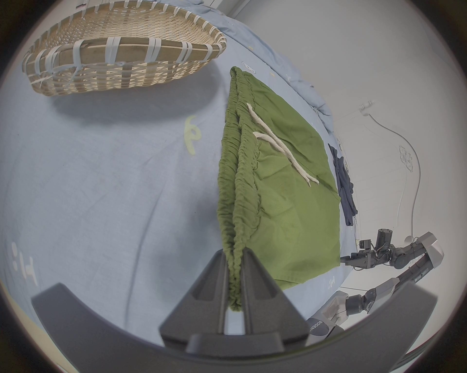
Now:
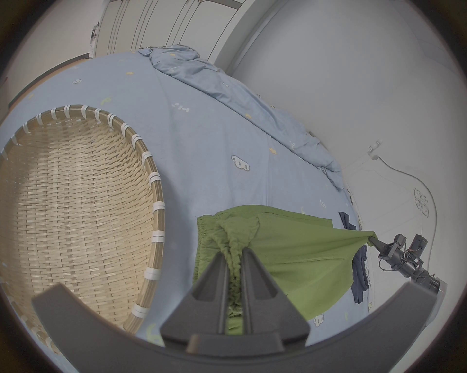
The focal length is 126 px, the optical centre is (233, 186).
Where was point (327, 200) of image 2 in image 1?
[317, 128]
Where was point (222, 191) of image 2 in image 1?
hidden
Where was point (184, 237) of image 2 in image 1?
[218, 79]
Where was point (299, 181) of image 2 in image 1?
[294, 101]
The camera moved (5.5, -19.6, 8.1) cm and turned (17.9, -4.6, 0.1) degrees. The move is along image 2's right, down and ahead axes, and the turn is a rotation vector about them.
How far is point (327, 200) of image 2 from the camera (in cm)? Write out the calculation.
Match in image 1: (317, 128)
Lens distortion: too large to triangulate
Estimated depth ≈ 50.6 cm
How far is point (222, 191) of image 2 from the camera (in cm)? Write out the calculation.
Match in image 1: hidden, so can't triangulate
Estimated depth ≈ 22.7 cm
